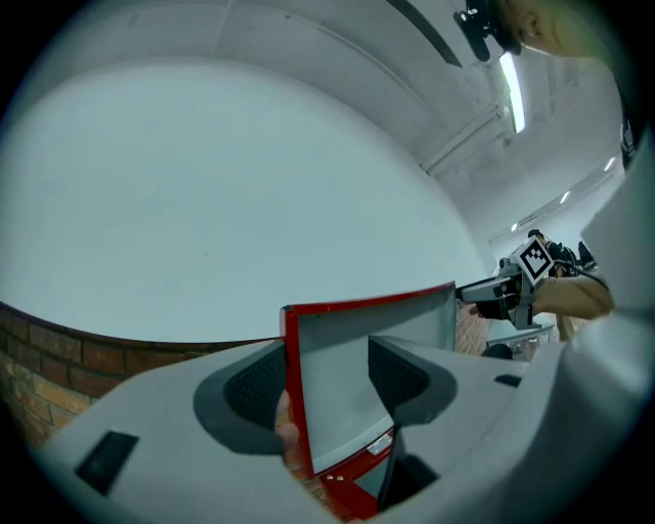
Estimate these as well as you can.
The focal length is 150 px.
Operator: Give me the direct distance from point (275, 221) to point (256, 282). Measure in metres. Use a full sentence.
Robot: A straight line from point (275, 221) to point (256, 282) would be 0.105 metres long.
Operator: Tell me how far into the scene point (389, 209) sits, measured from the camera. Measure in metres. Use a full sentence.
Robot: The distance from the camera to point (389, 209) is 0.473 metres.
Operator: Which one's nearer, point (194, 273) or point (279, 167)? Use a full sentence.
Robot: In the comparison between point (194, 273) and point (279, 167), the closer to the camera is point (194, 273).
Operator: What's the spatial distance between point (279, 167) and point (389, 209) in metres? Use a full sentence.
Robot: The estimated distance from point (389, 209) to point (279, 167) is 0.356 metres.
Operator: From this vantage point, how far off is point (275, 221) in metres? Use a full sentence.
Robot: Measured from the camera, point (275, 221) is 0.236 metres away.
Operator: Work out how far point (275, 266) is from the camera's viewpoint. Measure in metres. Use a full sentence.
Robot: The estimated depth of point (275, 266) from the camera is 0.209 metres.
